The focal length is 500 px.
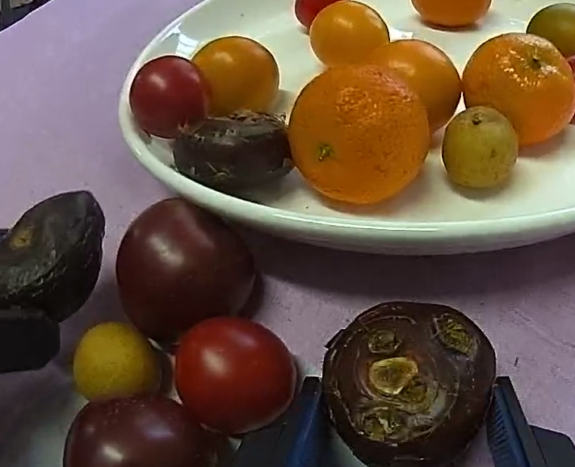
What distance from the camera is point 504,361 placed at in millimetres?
125

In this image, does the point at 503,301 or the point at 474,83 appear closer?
the point at 503,301

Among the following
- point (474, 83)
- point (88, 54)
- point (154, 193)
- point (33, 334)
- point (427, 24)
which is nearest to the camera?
point (33, 334)

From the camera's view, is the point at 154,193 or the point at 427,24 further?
the point at 427,24

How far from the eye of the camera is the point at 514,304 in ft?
0.447

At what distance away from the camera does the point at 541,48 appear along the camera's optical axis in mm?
152

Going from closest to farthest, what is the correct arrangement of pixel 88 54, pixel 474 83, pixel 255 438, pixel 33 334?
pixel 255 438, pixel 33 334, pixel 474 83, pixel 88 54

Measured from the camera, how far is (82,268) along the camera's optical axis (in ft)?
0.433

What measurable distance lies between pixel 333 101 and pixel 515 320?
85 mm

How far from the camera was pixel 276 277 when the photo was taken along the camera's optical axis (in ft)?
0.523

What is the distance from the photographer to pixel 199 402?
0.115m

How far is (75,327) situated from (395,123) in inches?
4.97

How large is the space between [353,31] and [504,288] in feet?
0.433

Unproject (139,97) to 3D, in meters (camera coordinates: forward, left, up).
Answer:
(0.176, 0.057, 0.050)

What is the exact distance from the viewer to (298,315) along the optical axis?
148 mm

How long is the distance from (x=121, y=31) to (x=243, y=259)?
0.276 m

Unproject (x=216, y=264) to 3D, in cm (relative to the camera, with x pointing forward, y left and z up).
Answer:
(13.2, 1.9, -0.8)

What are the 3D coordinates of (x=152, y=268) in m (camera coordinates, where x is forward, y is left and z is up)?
(0.133, 0.038, -0.009)

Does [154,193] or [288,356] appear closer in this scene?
[288,356]

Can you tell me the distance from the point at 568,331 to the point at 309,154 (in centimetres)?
9.4

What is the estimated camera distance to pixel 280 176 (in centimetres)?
16.5

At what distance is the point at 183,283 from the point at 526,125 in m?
0.123

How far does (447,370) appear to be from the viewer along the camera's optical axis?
0.101 meters
